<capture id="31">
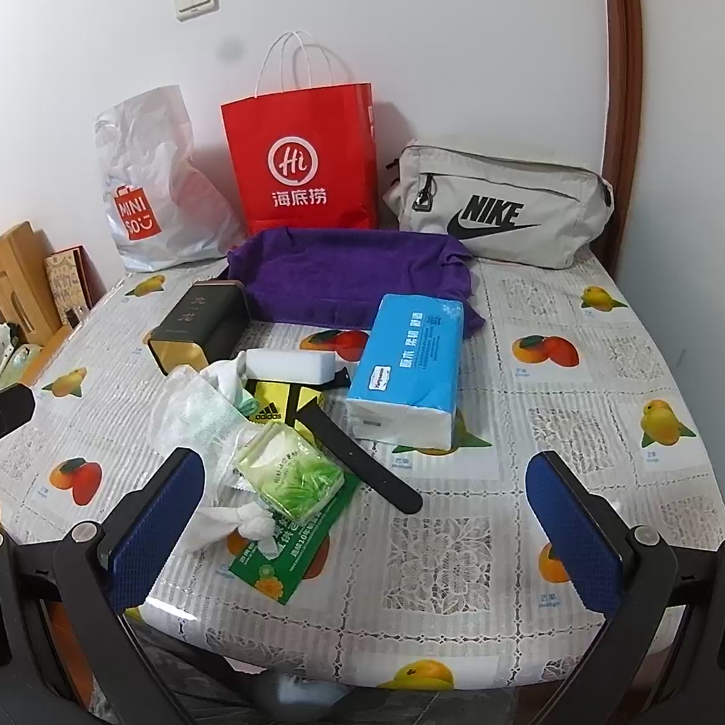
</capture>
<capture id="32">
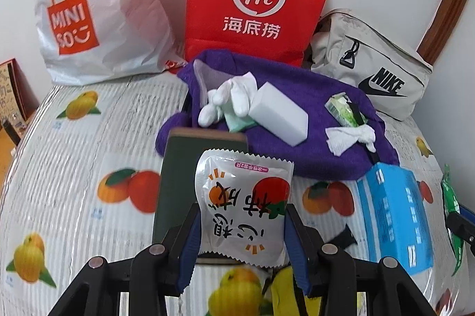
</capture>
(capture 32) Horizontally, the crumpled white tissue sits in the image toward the right.
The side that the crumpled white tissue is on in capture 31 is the left.
